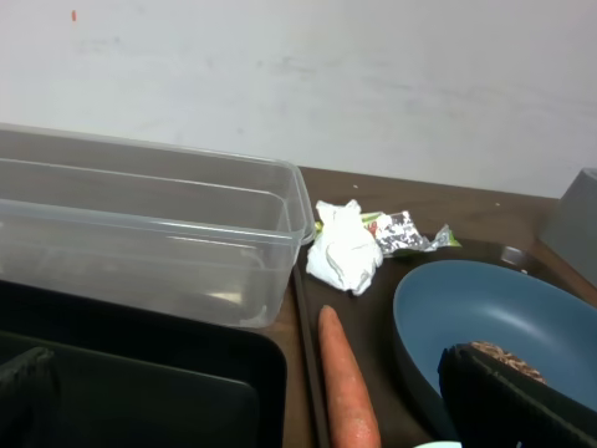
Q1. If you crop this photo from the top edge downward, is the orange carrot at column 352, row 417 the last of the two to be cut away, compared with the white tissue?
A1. Yes

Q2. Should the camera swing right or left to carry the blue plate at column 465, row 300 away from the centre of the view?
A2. Left

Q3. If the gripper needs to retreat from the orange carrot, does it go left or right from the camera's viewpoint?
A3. Left

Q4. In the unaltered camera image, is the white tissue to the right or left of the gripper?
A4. Right

